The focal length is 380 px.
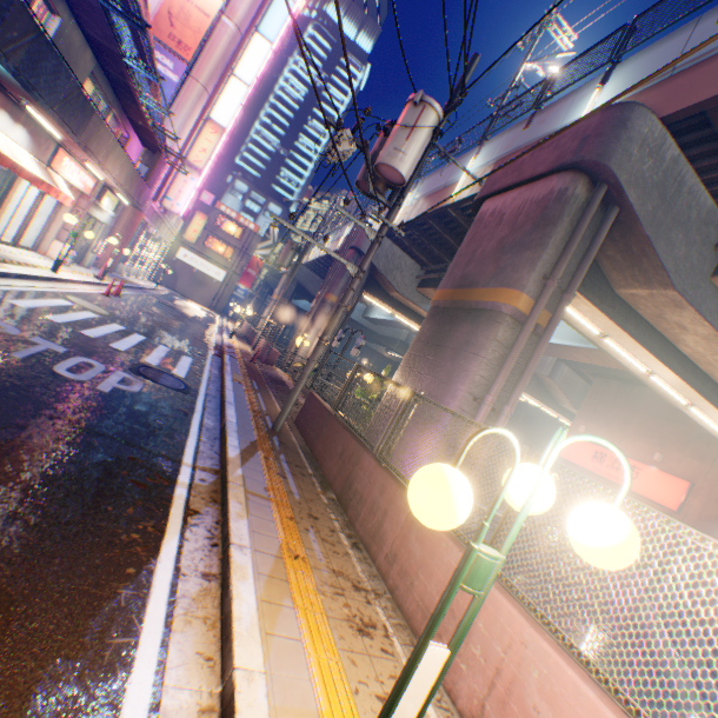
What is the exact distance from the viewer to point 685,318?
30.4ft

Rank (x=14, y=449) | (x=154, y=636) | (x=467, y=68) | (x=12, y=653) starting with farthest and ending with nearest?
(x=467, y=68), (x=14, y=449), (x=154, y=636), (x=12, y=653)

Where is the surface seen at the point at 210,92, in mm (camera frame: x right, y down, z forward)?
(-9879, -17660, 24771)

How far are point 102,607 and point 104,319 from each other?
11.1m

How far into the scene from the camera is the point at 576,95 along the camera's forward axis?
34.0 feet

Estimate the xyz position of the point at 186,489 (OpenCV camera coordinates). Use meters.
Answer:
(-2.19, 1.65, 4.74)

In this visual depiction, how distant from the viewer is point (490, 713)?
2.93m

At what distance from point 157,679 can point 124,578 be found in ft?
2.91

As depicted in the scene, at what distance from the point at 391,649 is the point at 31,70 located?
13.0 m

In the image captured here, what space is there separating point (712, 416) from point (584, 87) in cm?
1112

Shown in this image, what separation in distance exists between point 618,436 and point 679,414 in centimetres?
307

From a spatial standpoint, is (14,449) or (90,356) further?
(90,356)

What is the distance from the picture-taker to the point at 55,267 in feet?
44.8

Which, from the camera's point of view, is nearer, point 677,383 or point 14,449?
point 14,449

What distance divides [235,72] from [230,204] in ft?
169

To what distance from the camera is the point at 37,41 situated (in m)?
8.12

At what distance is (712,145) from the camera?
7.74 metres

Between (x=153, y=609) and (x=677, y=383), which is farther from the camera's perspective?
(x=677, y=383)

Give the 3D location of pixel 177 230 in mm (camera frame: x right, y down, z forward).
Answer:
(-17728, -12556, 36364)

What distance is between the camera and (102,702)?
6.99 feet

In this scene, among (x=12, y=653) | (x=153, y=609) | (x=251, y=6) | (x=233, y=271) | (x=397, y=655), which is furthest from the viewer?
(x=233, y=271)

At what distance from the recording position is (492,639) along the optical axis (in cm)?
318

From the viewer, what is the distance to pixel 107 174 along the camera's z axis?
14.6 meters
